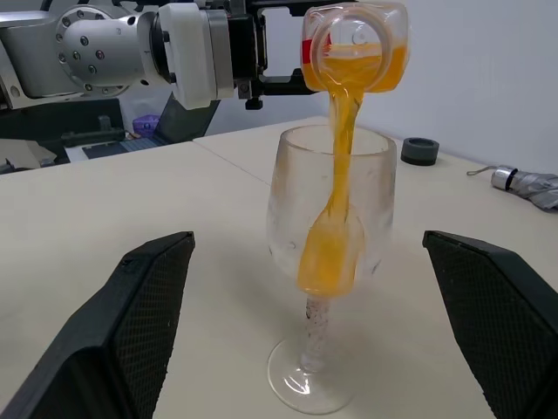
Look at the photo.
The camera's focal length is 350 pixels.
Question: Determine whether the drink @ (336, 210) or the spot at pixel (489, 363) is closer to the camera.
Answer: the spot at pixel (489, 363)

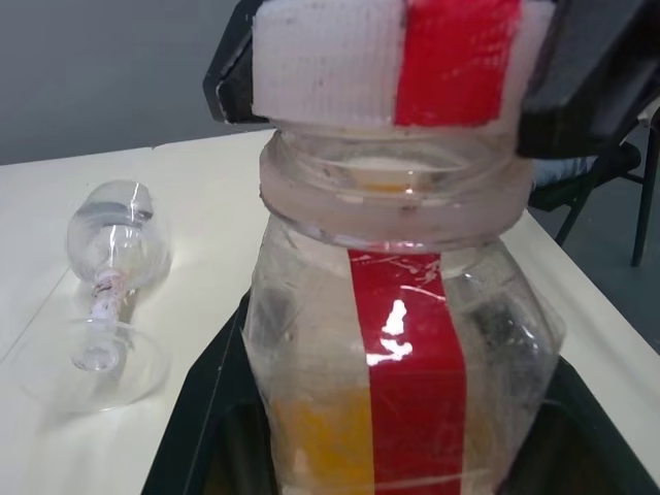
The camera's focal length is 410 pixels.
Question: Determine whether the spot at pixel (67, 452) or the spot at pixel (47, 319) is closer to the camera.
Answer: the spot at pixel (67, 452)

